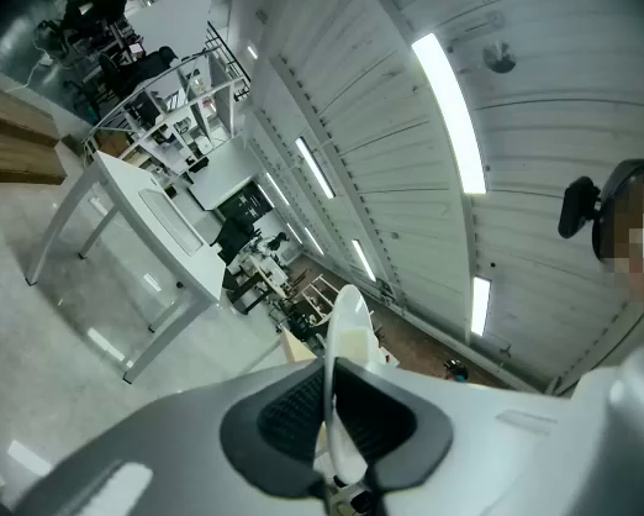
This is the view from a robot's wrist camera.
Is the surface at (421, 259) nearer to the point the photo was taken from than the surface at (194, 369)? Answer in JSON.
Answer: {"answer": false}
Need to know how much deeper the surface at (447, 338) is than the surface at (423, 191). Measure in m. Answer in JSON.
Answer: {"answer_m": 0.77}
Looking at this photo, what's the depth of the surface at (384, 208), in m? Answer in JSON.
Answer: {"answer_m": 2.30}
What's the depth to the surface at (416, 320), in m? Answer in JSON.
Answer: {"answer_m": 2.88}
I'm wondering how far the surface at (299, 96) is from the surface at (384, 208). Measure in m. Answer in JSON.
Answer: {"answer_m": 1.75}
I'd like the distance from the camera to the surface at (299, 96). Measure in m. Answer in JSON.
Answer: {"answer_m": 1.89}
